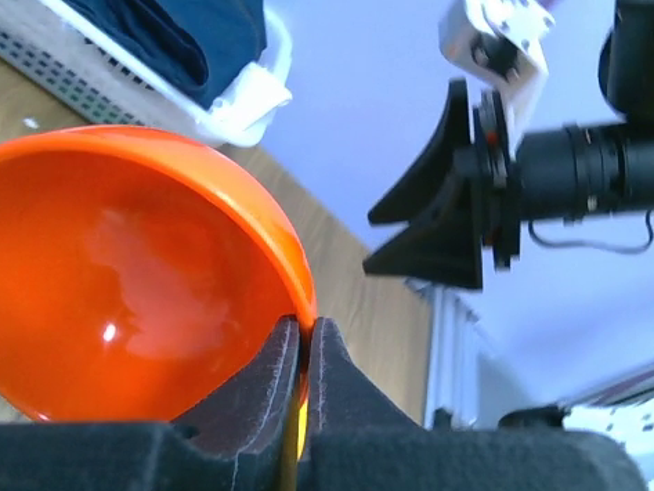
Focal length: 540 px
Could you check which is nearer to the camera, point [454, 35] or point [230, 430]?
point [230, 430]
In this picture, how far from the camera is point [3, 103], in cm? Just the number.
43.1
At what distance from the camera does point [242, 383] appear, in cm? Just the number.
9.6
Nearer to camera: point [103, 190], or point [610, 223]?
point [103, 190]
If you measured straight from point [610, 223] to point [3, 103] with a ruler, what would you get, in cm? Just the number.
66.8
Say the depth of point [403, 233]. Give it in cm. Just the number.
34.3
